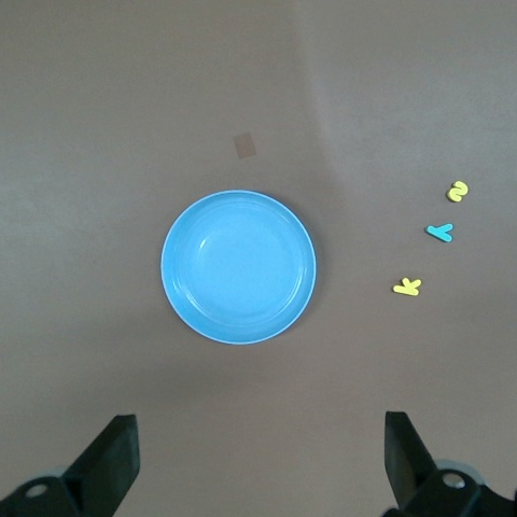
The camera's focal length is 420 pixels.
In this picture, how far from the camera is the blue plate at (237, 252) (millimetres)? 550 millimetres
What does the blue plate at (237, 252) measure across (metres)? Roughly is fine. 0.20 metres
